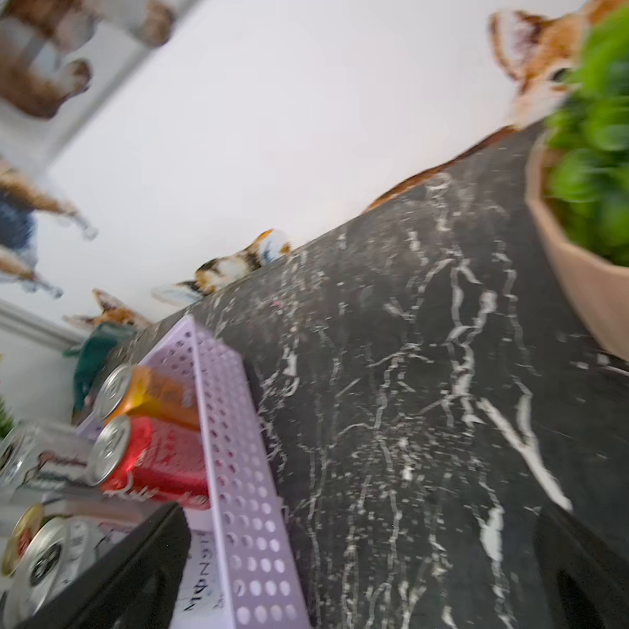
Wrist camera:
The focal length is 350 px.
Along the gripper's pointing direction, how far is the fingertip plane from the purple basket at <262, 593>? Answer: Approximately 7.4 centimetres
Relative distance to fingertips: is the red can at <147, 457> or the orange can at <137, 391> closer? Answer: The red can
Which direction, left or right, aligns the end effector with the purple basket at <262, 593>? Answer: Left
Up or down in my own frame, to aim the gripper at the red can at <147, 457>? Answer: Down
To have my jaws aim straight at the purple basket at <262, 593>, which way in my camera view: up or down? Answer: Down
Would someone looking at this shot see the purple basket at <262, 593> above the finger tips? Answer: No
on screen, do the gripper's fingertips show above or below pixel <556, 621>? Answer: Above
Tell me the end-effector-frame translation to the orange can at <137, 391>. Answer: 21.7 centimetres to the left / 12.1 centimetres down / 20.9 centimetres forward
